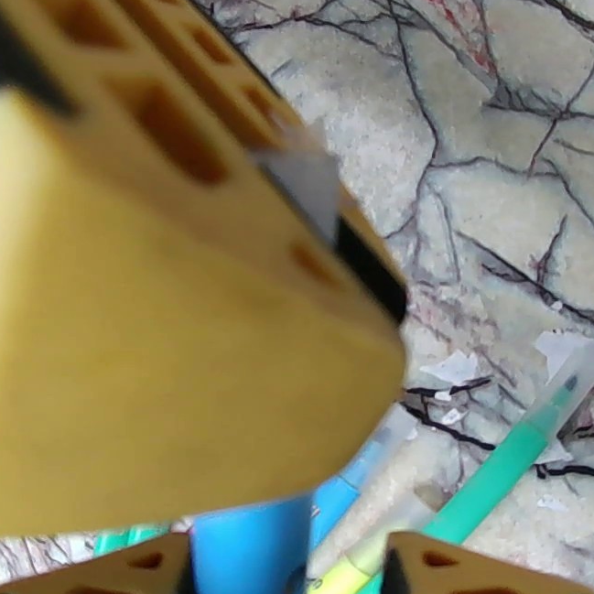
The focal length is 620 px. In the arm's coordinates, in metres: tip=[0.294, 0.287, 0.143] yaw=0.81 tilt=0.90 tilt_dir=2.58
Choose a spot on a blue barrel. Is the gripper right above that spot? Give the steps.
Blue barrel: pixel (249, 576)
Where the gripper would land: (309, 512)
Error right in the image: about -0.002 m
Error up in the image: about -0.006 m
Image right, in the arm's axes = (cos(yaw), sin(yaw)) = (cos(0.81), sin(0.81)) = (0.689, 0.724)
Image up, in the arm's axes = (-sin(yaw), cos(yaw)) = (-0.724, 0.689)
Move = error right * image right + error up * image up = -0.002 * (0.689, 0.724) + (-0.006) * (-0.724, 0.689) = (0.003, -0.006) m
New position = tip + move = (0.294, 0.287) + (0.003, -0.006) = (0.297, 0.281) m
Distance to move = sqrt(0.003^2 + (-0.006)^2) = 0.007 m
Lined up (within 0.02 m)? 0.007 < 0.02, so yes
